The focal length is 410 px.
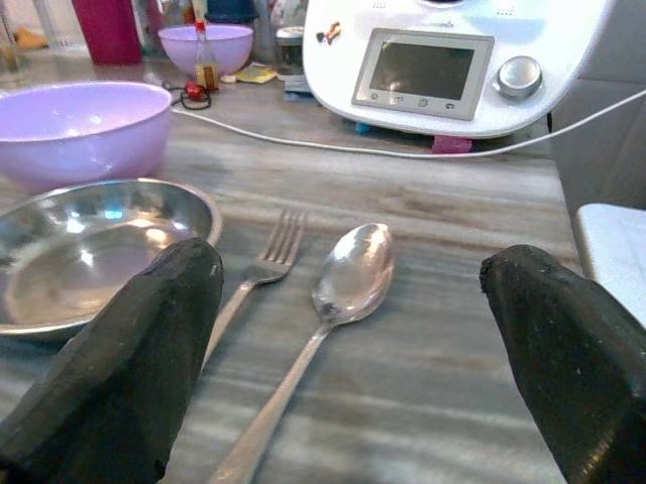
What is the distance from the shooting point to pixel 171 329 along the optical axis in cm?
7.2

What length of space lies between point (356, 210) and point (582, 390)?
233mm

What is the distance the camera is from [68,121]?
335 millimetres

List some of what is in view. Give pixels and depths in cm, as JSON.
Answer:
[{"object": "spoon", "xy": [348, 277], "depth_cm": 21.5}]

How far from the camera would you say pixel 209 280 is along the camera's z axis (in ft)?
0.300

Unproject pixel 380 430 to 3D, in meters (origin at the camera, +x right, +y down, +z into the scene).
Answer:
(0.023, 0.075, 0.156)

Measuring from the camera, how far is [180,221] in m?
0.247

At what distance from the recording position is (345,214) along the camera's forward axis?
0.944ft

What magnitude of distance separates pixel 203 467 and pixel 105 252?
0.484 ft

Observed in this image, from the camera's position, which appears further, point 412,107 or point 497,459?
point 412,107

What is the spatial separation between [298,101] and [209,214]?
320 mm

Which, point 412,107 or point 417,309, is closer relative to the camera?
point 417,309

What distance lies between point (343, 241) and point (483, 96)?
0.741 ft

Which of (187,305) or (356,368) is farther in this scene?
(356,368)

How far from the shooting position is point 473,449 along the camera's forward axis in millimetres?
150

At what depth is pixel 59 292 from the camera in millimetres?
214

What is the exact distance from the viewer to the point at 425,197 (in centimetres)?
31.3

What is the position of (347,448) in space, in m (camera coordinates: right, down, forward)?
(0.010, 0.078, 0.150)
